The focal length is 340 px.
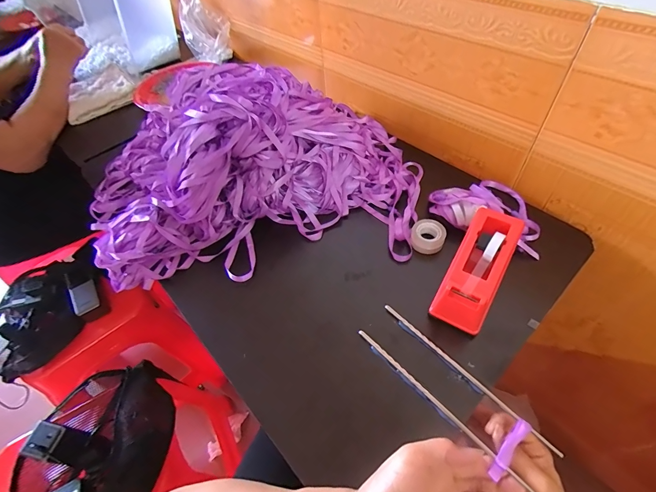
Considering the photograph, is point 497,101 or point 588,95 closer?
point 588,95

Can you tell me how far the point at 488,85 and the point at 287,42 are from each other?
0.778m

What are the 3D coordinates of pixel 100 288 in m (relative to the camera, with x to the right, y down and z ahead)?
(-0.560, 0.106, 0.826)

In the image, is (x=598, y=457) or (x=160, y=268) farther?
(x=598, y=457)

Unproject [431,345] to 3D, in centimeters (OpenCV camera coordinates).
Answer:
(12.3, 11.9, 40.1)

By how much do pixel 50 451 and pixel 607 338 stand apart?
0.955m

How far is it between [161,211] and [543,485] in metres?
0.584

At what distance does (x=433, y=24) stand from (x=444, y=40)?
29 millimetres

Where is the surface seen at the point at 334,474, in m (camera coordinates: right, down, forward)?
(0.007, 0.242, 0.355)

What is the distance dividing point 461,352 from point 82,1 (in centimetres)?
141.8

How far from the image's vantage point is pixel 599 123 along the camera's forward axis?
424 mm

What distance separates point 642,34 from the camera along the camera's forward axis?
35.4cm

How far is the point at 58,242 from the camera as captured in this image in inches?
39.91

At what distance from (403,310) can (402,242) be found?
0.118m

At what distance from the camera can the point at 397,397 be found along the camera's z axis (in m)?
0.375

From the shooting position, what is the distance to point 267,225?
0.541m

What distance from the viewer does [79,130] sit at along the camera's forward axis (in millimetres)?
894

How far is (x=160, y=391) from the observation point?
0.665m

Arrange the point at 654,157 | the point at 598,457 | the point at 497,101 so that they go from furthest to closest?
the point at 598,457 → the point at 497,101 → the point at 654,157

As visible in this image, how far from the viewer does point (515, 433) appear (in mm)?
336

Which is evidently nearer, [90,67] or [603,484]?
[603,484]

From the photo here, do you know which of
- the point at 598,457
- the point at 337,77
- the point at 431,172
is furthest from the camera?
the point at 598,457

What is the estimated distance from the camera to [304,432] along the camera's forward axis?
1.237ft
